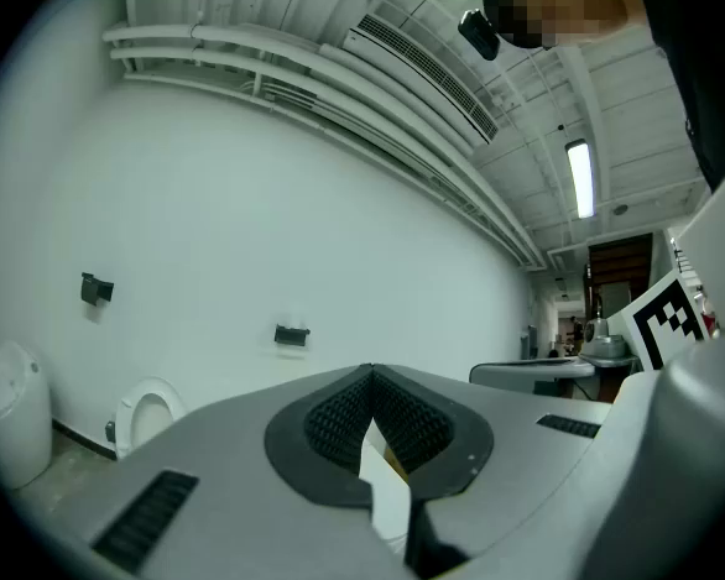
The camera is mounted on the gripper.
Question: What's the distance from my viewpoint to the holder seen at (293, 334) in m?
Answer: 1.00

Question: For this image, determine the depth of the spot at (491, 219). [m]
Answer: 1.93

Question: The holder seen at (293, 334) to the spot at (479, 360), how far in m?
Answer: 2.15

Question: Find the depth of the spot at (256, 354). [m]
Answer: 0.93

